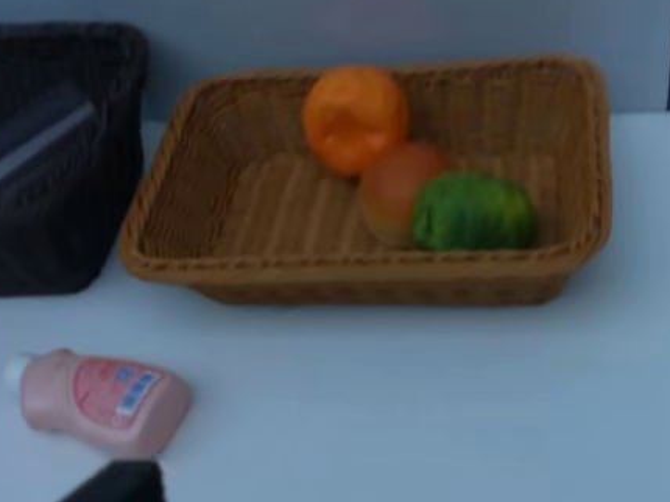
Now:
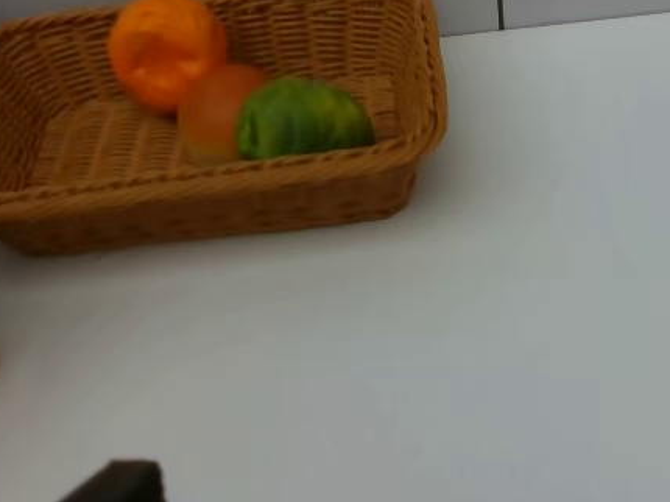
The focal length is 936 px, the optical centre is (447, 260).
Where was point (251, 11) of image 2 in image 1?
[433, 84]
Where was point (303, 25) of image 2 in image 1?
[479, 100]
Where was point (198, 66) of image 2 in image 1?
[381, 139]
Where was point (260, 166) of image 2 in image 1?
[433, 258]
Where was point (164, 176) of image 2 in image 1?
[346, 259]
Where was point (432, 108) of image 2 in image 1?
[597, 214]
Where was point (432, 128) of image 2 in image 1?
[596, 236]
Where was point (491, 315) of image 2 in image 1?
[635, 422]
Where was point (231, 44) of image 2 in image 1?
[412, 114]
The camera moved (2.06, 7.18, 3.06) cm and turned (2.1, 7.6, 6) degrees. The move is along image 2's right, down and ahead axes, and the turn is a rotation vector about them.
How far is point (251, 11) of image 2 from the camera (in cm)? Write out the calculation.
Match in image 1: (433, 84)
Lens distortion: small
Corrected for the turn = (433, 84) rotated by (-2.1, -7.6, -6) degrees = (292, 126)
Shift in y = 126 − 11 = 115 px
Pixels from centre = 126 − 260 = -134 px
Depth = (focal length × move down − pixels from centre × move ahead) / shift = (936 × 7.18 − (-134) × 3.06) / 115 = (6720.48 − (-410.04)) / 115 = 7130.52 / 115 = 62.0 cm
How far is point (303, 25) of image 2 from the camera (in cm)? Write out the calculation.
Match in image 1: (479, 100)
Lens distortion: small
Corrected for the turn = (479, 100) rotated by (-2.1, -7.6, -6) degrees = (340, 138)
Shift in y = 138 − 25 = 113 px
Pixels from centre = 138 − 260 = -122 px
Depth = (focal length × move down − pixels from centre × move ahead) / shift = (936 × 7.18 − (-122) × 3.06) / 113 = (6720.48 − (-373.32)) / 113 = 7093.8 / 113 = 62.8 cm
